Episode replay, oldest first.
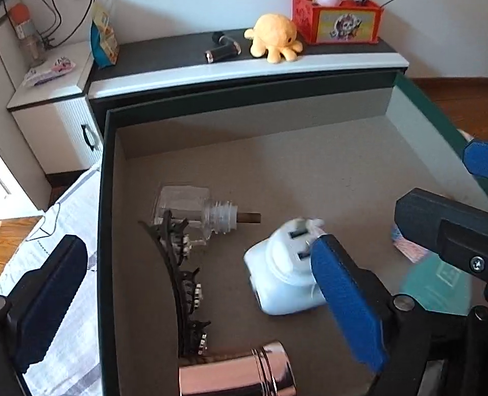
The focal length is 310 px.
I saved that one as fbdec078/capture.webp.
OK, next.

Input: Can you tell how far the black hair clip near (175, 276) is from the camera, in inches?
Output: 7.2 inches
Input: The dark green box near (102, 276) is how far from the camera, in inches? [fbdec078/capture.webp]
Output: 6.0 inches
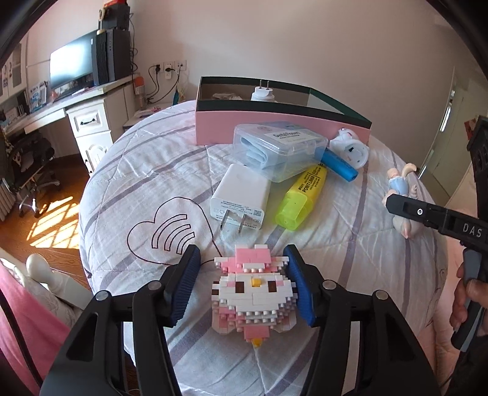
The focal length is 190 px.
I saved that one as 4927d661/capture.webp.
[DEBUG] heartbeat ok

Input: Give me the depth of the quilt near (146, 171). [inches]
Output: 6.9 inches
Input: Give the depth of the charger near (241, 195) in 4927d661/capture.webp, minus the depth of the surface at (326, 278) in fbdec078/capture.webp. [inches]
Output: 1.0 inches
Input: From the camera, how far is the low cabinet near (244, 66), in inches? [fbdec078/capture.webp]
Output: 37.1 inches
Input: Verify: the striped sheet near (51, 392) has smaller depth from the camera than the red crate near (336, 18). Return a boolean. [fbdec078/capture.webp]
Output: true
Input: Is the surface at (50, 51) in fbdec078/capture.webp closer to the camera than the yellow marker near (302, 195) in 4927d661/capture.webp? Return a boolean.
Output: false
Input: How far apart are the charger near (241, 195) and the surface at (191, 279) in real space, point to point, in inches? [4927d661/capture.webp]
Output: 2.7 inches
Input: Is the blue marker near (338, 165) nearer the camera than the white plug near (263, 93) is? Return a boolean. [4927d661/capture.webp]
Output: true
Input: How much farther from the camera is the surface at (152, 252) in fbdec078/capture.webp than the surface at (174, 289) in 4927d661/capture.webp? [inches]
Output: 5.4 inches
